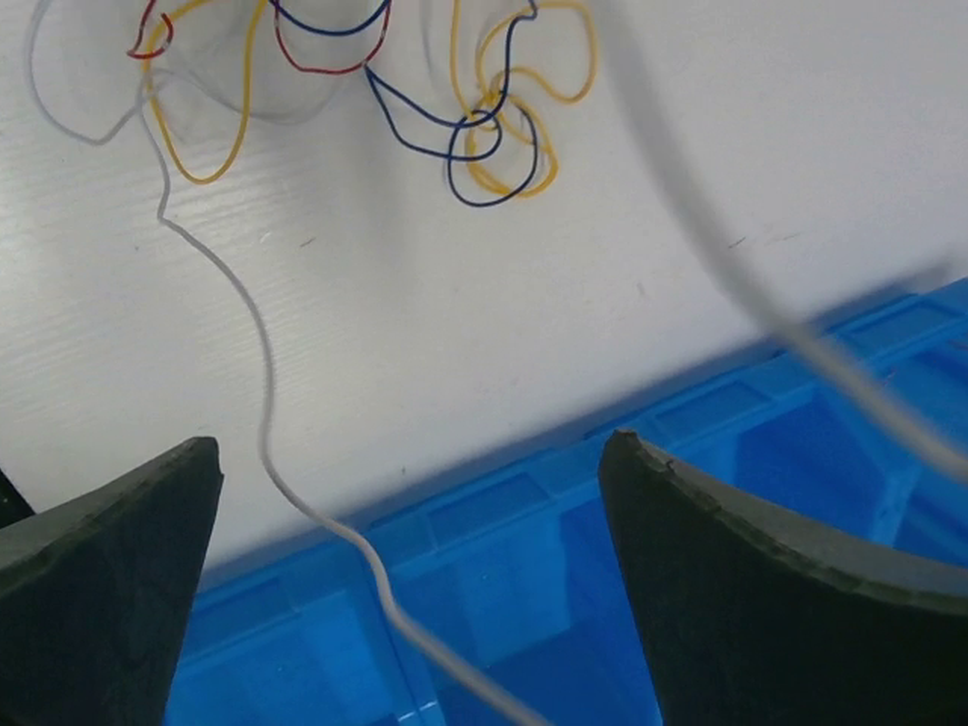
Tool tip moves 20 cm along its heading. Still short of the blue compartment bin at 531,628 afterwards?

No

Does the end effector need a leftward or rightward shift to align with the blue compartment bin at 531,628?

Right

